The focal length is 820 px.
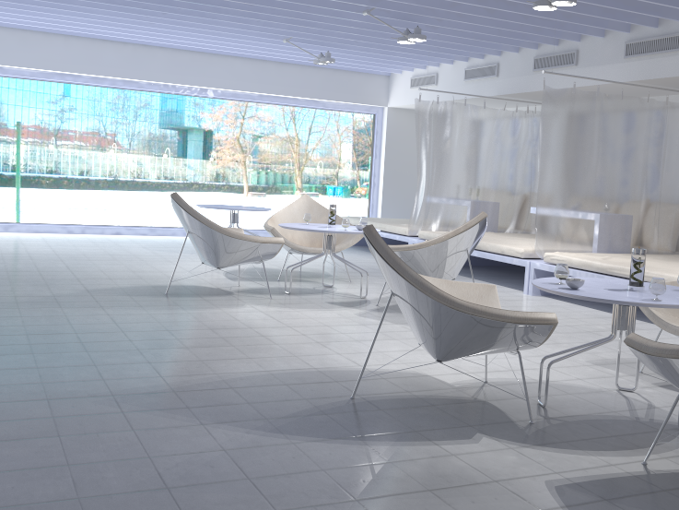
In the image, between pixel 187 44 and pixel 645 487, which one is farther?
pixel 187 44

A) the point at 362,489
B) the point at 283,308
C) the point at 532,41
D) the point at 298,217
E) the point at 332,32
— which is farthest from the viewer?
the point at 332,32

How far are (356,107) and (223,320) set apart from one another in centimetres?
727

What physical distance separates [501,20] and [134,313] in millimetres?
4552

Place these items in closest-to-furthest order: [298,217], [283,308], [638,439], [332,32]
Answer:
[638,439], [283,308], [298,217], [332,32]

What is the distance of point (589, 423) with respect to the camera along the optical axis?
335 cm

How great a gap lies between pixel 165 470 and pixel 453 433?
111 cm

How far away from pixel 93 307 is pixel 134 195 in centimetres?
727

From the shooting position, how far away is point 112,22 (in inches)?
354

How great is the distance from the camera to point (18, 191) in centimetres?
1180

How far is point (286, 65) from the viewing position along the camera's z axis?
445 inches

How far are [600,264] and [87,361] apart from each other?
4.10 meters

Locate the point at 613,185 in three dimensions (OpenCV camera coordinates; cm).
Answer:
(254, -64, 746)

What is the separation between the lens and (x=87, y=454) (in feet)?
9.00

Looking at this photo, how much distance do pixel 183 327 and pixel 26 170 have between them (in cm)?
789

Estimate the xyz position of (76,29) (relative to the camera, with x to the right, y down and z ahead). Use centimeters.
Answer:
(-311, -267, 982)

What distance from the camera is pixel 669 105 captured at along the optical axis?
25.2 feet

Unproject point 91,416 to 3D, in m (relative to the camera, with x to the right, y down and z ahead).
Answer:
(-0.93, 0.60, 3.14)

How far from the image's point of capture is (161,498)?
241 cm

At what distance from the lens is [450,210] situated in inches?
369

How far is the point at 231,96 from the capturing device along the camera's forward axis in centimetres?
1118

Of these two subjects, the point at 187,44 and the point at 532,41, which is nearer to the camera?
the point at 532,41
